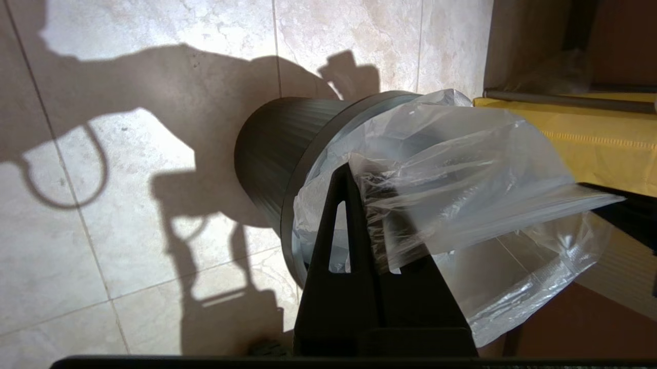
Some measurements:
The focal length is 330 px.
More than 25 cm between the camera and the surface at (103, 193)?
Yes.
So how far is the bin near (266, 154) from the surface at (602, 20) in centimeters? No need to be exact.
Approx. 90 cm.
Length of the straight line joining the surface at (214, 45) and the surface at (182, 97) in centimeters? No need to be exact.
Approx. 9 cm.
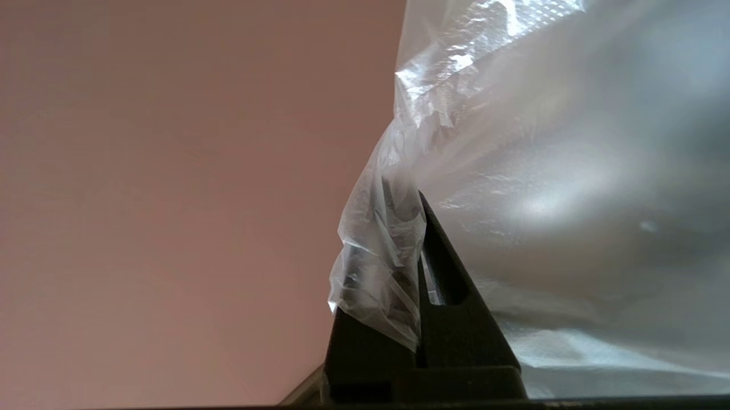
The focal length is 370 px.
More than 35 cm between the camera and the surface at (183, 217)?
Yes.
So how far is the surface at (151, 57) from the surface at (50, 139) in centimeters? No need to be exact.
Approx. 26 cm.
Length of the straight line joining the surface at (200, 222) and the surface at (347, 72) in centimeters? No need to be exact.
Approx. 47 cm.
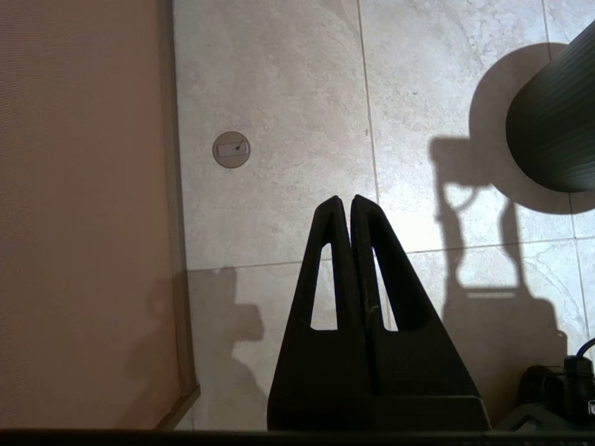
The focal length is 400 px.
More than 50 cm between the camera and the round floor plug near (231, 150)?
Yes.
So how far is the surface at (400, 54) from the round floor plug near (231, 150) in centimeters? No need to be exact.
Approx. 32 cm.
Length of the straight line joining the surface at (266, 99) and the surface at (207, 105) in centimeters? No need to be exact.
Approx. 9 cm.
